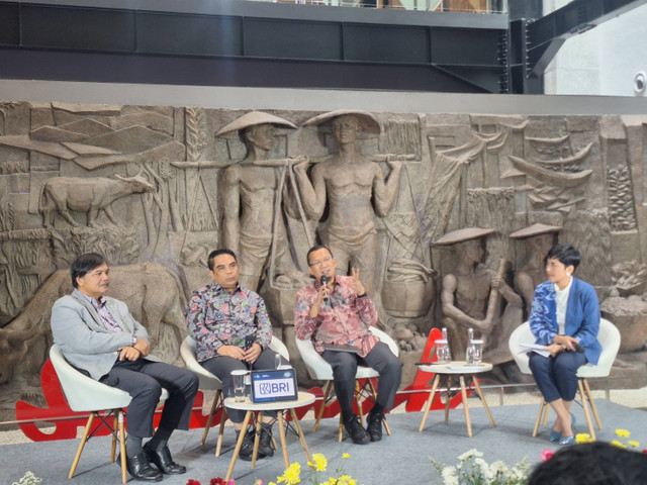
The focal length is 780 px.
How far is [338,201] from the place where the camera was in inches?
245

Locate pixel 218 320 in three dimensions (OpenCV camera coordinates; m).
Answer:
(-0.60, 0.45, 4.43)

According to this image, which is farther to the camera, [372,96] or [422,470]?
[372,96]

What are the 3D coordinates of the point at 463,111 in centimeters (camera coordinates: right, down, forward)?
(122, -114, 674)

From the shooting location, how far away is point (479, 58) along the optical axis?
28.8ft

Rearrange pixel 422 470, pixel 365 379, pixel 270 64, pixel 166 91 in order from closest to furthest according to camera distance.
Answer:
pixel 422 470, pixel 365 379, pixel 166 91, pixel 270 64

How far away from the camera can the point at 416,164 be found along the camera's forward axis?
6.51m

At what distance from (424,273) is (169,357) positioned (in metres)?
2.17

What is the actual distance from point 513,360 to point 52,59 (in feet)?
17.4

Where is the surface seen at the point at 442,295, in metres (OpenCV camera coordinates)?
(0.98, 0.44, 6.37)

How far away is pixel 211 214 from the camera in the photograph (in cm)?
614

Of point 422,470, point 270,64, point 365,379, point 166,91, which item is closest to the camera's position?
point 422,470

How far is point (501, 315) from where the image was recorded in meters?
6.47

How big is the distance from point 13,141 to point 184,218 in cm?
138

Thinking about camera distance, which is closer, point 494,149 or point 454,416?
point 454,416

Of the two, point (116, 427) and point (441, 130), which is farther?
point (441, 130)

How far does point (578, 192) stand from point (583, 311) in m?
2.56

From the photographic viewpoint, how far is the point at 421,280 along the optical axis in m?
6.44

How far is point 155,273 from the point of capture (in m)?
5.93

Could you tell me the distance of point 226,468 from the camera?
3984 mm

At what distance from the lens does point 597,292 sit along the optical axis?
6695 mm

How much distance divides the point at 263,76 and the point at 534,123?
3100mm

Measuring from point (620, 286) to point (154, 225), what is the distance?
13.0 feet
